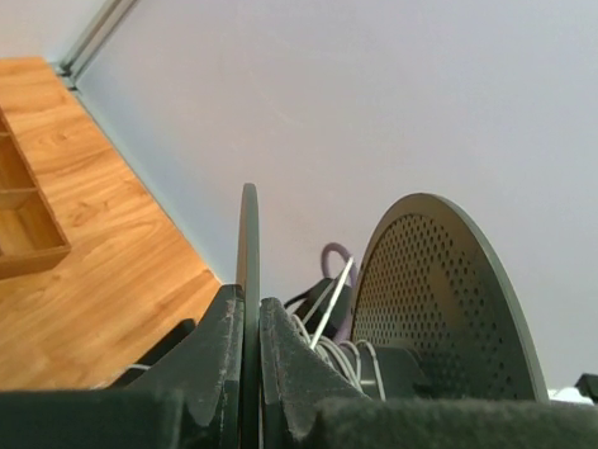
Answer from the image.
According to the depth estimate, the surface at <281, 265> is 932 mm from the camera.
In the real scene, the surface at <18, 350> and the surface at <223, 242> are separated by 445 mm, point to point.
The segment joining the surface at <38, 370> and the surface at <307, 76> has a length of 544 mm.
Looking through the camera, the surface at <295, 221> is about 900 mm away.
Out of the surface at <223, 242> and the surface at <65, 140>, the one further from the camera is the surface at <223, 242>.
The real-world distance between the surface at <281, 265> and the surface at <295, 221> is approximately 85 mm.
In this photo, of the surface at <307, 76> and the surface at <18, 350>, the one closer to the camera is the surface at <18, 350>.
